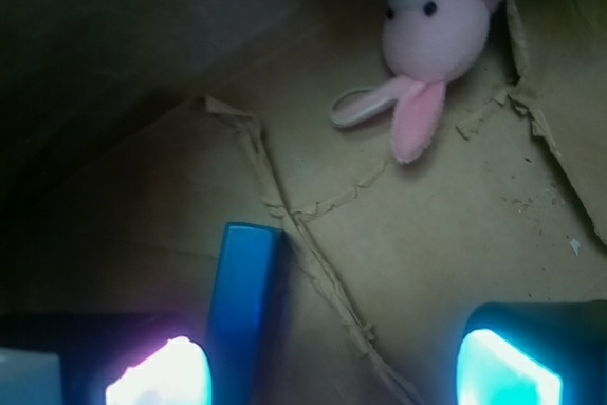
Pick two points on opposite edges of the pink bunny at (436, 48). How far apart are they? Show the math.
Physical size ≈ 3.5 cm
Opposite edges: (385, 26), (471, 64)
Size in pixels = √((471 - 385)² + (64 - 26)²) = 94 px
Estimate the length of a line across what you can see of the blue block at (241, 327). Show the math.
Physical size ≈ 1.8 cm
Opposite edges: (209, 322), (263, 332)
Size in pixels = √((263 - 209)² + (332 - 322)²) = 55 px
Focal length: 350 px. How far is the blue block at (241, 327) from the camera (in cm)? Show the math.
Depth = focal length · physical size / size in pixels = 350 · 1.8 / 55 = 11.5 cm
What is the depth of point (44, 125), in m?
0.12
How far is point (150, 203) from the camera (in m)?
0.14
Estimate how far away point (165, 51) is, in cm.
12.7
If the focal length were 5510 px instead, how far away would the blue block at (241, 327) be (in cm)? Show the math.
Depth = focal length · physical size / size in pixels = 5510 · 1.8 / 55 = 180.3 cm
